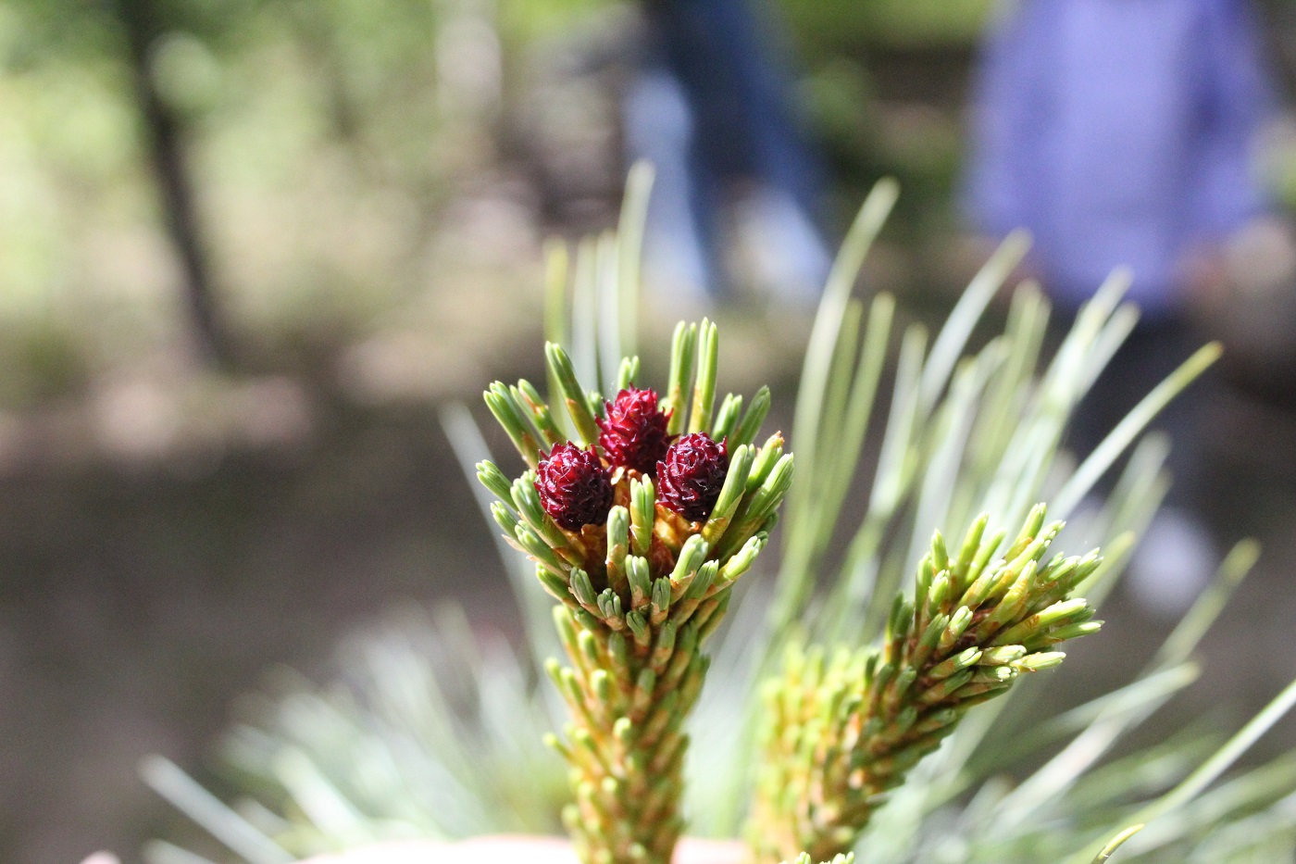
[request] How far should the jaws open to grab the pine twig at (907, 683)?
[reply] About 1.5 centimeters
[request] How far apart, point to point, are the pine twig at (907, 683) and the red pine cone at (692, 475)?
[reply] About 4.3 centimeters
